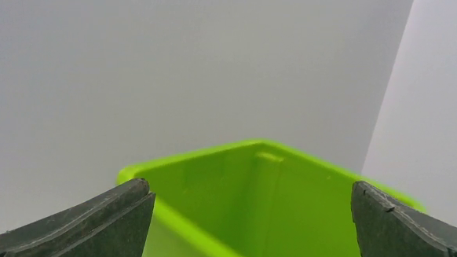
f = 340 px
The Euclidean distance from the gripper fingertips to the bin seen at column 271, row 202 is 44.9 centimetres.
